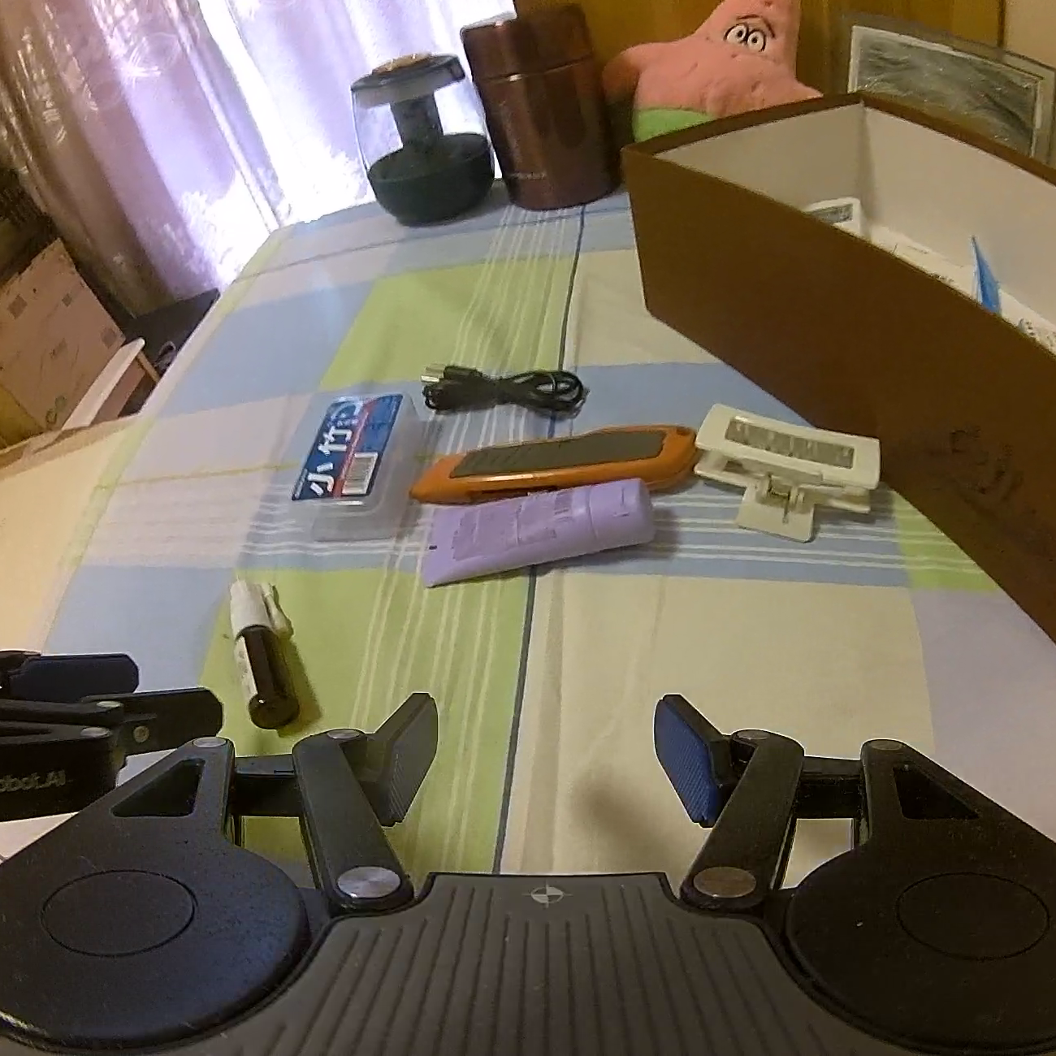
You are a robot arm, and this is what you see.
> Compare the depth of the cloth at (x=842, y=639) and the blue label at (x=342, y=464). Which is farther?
blue label
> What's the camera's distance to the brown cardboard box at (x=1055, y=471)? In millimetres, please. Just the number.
162
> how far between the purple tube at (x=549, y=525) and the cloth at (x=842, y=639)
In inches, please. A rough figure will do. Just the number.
5
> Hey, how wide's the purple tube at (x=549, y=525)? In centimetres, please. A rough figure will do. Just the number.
3
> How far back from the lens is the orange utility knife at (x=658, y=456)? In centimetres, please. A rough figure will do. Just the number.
28
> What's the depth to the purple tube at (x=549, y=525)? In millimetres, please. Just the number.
264
